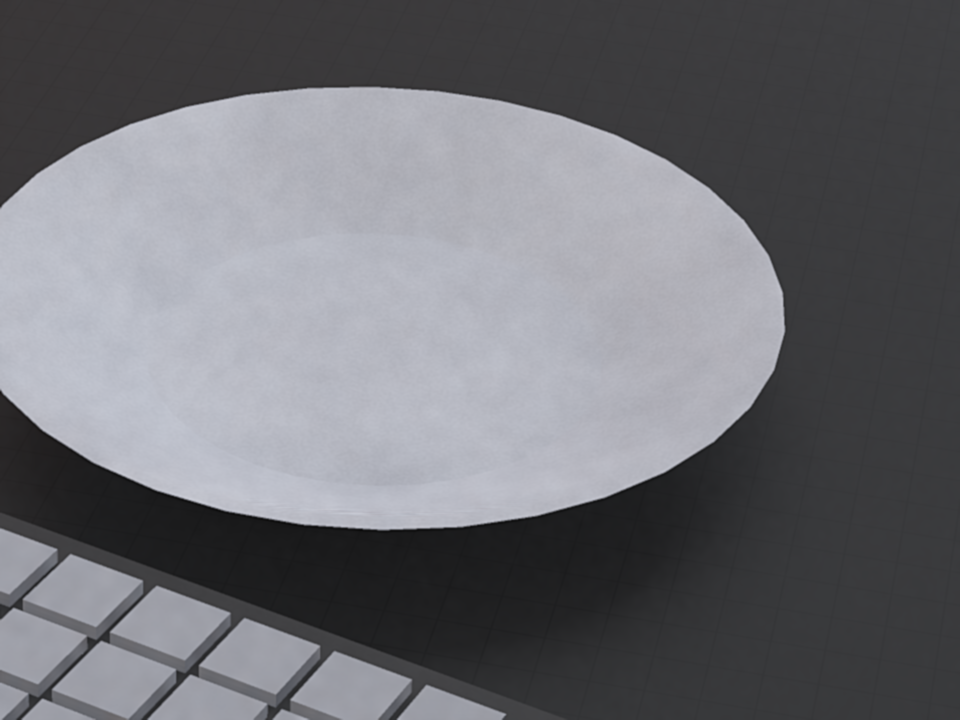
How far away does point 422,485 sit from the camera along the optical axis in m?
0.649

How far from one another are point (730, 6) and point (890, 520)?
0.741 ft

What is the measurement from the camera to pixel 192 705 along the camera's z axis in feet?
1.869

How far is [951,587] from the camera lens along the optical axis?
0.637 m

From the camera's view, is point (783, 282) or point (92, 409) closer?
point (92, 409)

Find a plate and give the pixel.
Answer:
(380, 308)

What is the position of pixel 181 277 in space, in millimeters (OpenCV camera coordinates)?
(-66, -18, 710)

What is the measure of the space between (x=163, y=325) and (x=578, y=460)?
0.340ft

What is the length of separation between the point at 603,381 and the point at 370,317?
0.055 metres

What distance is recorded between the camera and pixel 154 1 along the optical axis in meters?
0.829

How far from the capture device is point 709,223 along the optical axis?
71.1cm

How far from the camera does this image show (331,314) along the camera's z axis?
27.62 inches

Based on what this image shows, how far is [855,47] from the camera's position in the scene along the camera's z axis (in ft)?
2.709

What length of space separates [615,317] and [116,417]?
11.7 cm

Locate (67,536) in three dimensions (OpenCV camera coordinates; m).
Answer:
(-0.082, 0.035, 0.637)

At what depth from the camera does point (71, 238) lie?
70.2 cm

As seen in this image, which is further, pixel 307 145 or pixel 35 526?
pixel 307 145

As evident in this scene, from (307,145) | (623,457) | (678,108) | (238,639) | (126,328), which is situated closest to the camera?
(238,639)
